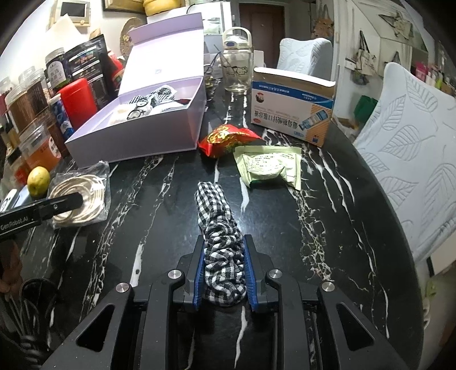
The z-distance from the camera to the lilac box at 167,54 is 32.8 cm.
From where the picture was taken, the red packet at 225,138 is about 18.3 cm away.
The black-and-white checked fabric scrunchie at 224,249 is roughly 2.3 cm across.
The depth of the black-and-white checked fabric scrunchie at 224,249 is 10.1 cm.
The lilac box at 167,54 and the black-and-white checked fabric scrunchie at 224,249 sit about 47.8 cm from each other.
